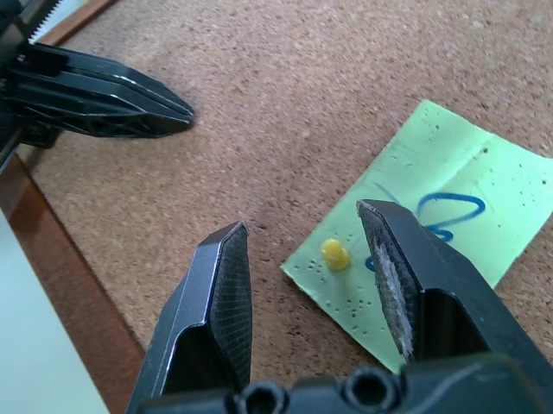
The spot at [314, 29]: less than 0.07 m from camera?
no
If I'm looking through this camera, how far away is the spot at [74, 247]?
0.138 m
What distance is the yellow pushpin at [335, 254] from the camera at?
0.108 m
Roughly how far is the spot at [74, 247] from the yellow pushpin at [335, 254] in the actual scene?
0.106 m
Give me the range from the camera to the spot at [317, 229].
0.118 m
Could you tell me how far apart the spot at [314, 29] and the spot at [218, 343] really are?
0.152 m
